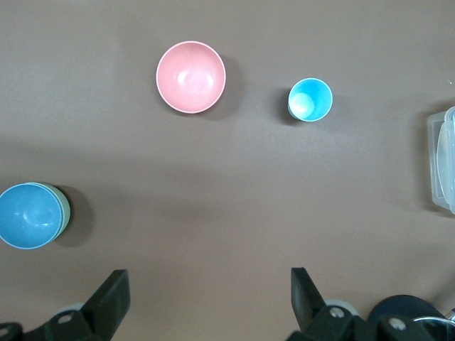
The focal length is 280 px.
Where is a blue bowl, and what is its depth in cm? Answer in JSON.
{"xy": [32, 219], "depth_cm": 59.5}
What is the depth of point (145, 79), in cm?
58.2
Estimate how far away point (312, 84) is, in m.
0.515
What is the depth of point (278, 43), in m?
0.556
